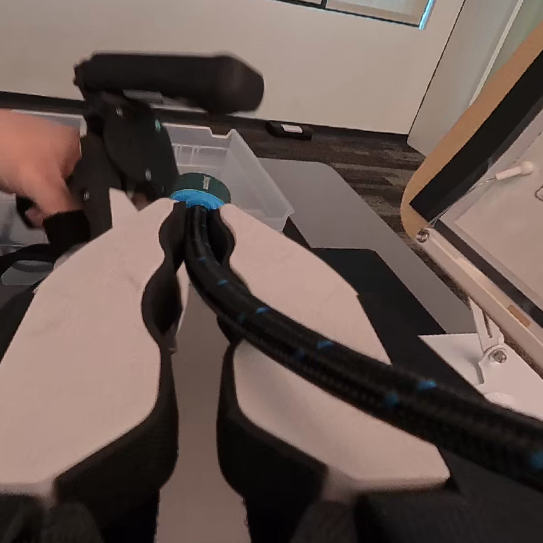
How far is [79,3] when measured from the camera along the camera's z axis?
2456mm

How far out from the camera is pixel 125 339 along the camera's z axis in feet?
0.275

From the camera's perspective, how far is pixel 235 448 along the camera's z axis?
2.90 inches

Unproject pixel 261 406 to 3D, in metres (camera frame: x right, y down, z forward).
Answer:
(-0.002, 0.019, 0.076)

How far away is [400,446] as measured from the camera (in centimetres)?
7.3

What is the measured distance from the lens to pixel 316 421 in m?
0.075

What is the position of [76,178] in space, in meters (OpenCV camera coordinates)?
(-0.113, -0.054, 0.273)

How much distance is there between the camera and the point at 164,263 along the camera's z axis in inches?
4.00

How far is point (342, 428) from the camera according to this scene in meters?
0.075

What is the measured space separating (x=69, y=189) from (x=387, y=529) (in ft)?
1.007

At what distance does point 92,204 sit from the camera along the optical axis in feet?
0.887

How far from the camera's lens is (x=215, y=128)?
3072mm

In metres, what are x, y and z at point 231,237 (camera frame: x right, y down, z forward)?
(-0.010, -0.008, 0.112)
